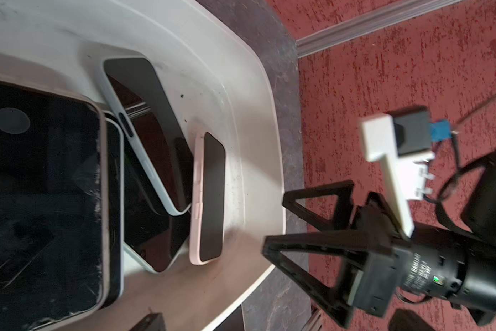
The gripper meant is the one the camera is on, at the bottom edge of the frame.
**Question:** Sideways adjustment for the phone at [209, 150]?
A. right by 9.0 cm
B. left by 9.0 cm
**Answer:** B. left by 9.0 cm

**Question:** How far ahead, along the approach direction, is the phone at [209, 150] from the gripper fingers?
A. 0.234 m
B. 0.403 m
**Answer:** A. 0.234 m

